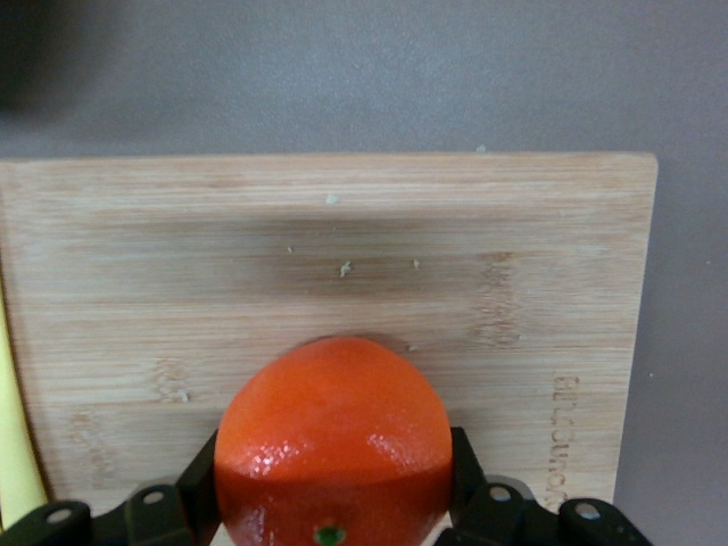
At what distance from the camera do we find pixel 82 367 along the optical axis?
16.3cm

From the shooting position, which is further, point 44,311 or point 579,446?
point 579,446

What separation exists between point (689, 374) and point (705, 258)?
5.1 cm

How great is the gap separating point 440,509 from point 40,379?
0.151 m

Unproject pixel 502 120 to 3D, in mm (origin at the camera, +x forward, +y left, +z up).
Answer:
(161, -49, 58)

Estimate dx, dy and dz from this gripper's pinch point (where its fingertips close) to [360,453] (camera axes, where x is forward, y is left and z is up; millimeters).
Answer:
(-51, -8, 17)

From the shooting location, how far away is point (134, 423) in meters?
0.169

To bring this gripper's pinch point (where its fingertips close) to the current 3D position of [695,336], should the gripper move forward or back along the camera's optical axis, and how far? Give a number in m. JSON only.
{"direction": "forward", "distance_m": 0.020}

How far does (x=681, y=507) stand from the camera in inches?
8.01

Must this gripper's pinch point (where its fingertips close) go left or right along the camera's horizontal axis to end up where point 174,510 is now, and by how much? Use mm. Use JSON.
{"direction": "left", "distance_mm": 36}

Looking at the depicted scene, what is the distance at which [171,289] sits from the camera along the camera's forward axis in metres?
0.157

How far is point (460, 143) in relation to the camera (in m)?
0.163

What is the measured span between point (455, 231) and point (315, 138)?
0.061 m

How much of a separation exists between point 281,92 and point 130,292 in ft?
0.295

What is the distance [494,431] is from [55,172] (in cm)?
18.5

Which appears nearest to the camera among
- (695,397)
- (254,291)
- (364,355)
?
(364,355)

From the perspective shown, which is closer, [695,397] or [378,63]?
[378,63]

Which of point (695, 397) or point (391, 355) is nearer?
point (391, 355)

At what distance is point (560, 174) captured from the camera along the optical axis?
153mm

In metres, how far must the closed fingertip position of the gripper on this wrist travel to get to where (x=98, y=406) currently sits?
0.093

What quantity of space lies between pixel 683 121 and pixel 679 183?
0.076 feet

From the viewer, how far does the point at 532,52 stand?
15.7cm

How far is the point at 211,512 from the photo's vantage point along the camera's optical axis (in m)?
0.130

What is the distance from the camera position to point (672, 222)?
0.565 ft

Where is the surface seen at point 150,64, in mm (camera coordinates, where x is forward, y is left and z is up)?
(153, 76, 75)

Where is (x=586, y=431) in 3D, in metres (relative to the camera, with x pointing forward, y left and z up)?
(0.176, -0.088, -0.062)

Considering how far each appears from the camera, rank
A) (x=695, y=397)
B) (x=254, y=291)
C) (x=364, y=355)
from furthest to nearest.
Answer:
(x=695, y=397) → (x=254, y=291) → (x=364, y=355)
